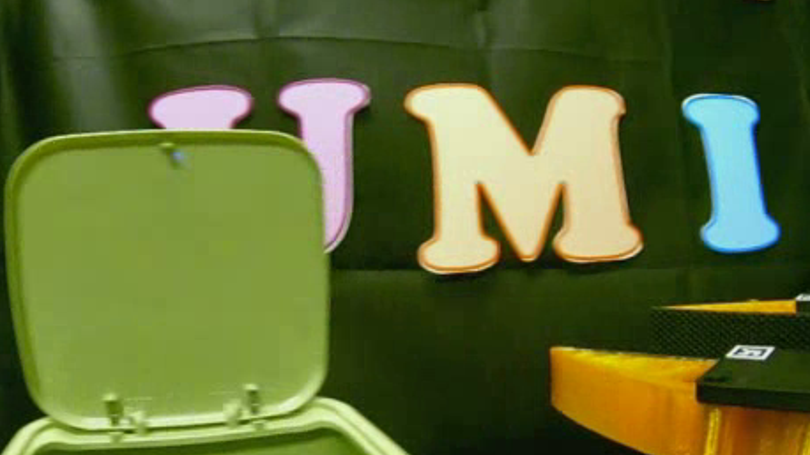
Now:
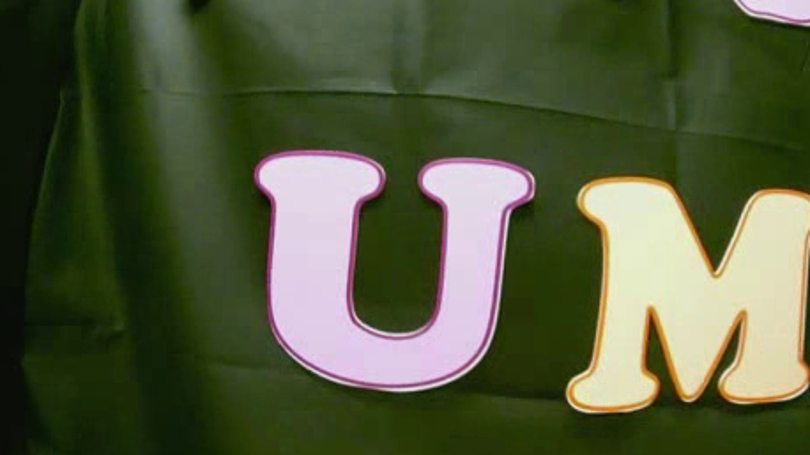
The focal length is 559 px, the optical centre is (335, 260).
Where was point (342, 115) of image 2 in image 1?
[216, 59]
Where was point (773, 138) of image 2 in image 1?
[571, 48]
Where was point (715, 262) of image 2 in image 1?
[530, 145]
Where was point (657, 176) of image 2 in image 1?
[470, 81]
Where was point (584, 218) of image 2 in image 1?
[414, 118]
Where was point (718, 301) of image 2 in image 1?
[538, 175]
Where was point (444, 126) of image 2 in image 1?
[296, 59]
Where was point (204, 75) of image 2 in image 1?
[104, 41]
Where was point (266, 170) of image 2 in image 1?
[158, 106]
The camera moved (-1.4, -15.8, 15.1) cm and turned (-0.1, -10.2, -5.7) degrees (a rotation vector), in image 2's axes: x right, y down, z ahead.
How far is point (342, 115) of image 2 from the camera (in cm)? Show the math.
Same point in image 1: (216, 59)
Lens distortion: too large to triangulate
Estimated depth ≈ 63.5 cm
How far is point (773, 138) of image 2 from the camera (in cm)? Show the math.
Same point in image 1: (571, 48)
Lens distortion: too large to triangulate
Estimated depth ≈ 52.5 cm
